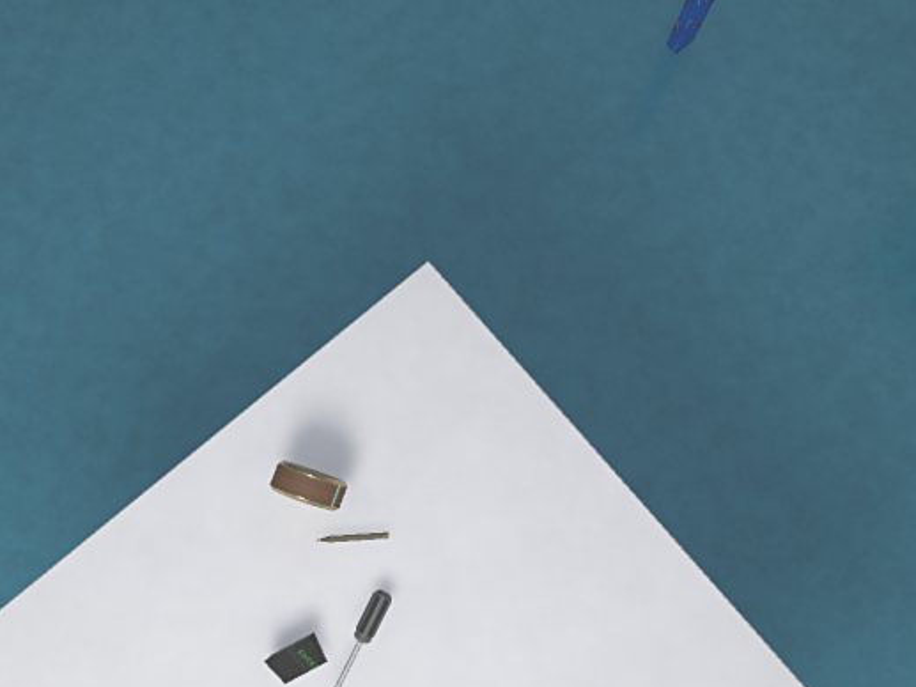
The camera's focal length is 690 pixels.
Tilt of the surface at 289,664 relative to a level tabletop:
42 deg
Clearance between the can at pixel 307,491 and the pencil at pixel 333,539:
1.4 inches
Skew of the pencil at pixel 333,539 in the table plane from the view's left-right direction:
4 deg
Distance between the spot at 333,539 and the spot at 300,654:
5.3 inches
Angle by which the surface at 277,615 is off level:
0 deg
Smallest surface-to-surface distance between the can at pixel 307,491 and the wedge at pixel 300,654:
5.8 inches
